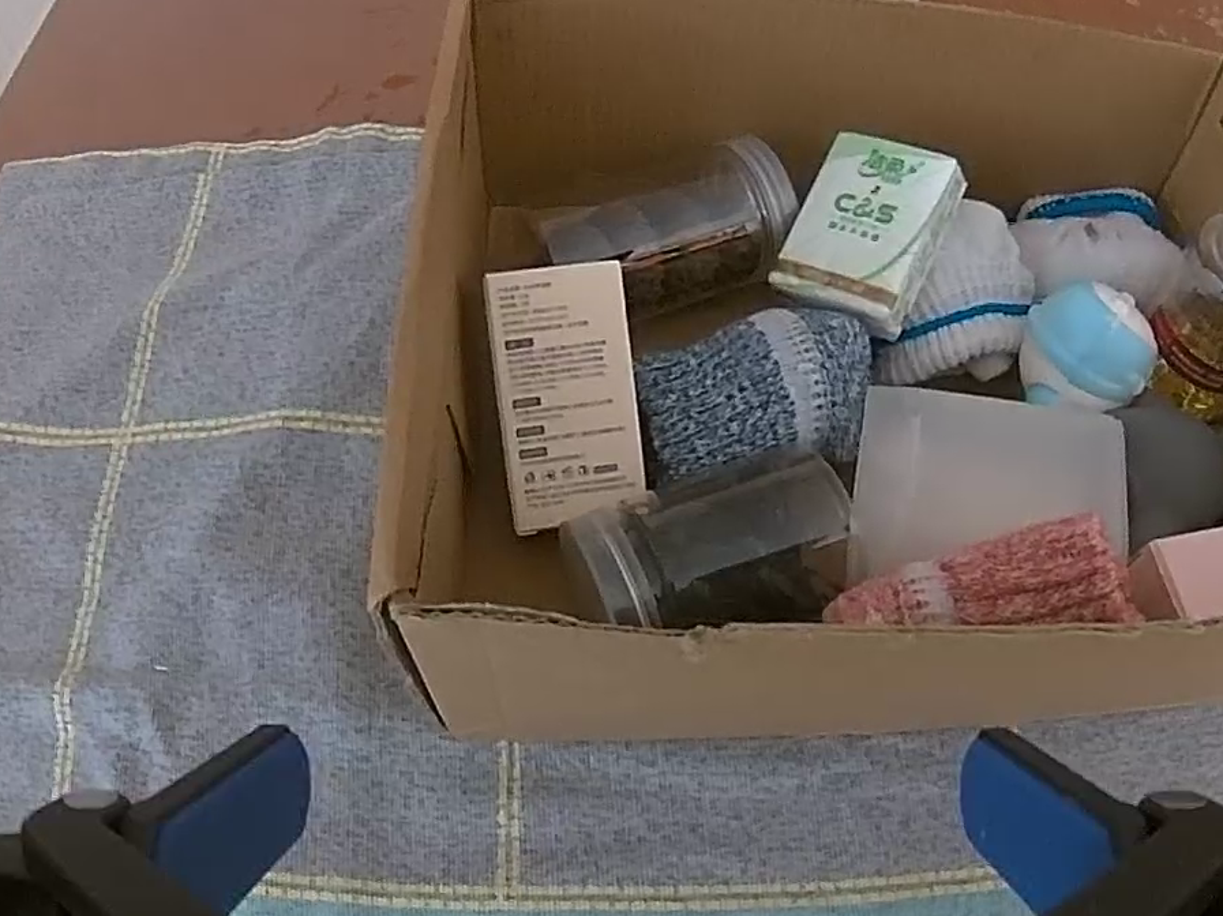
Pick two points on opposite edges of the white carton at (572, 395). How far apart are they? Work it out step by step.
Physical size: about 4.1 cm
Opposite edges: (495, 405), (636, 388)
Size in the image = sqrt((636 - 495)^2 + (405 - 388)^2) = 142 px
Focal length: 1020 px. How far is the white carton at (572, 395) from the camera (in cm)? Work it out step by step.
Depth = focal length * physical size / size in the image = 1020 * 4.1 / 142 = 29.5 cm
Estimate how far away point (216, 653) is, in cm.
29.2
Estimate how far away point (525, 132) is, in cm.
34.6
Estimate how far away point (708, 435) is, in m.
0.299
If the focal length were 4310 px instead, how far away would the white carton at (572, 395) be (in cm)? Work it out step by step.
Depth = focal length * physical size / size in the image = 4310 * 4.1 / 142 = 124.4 cm
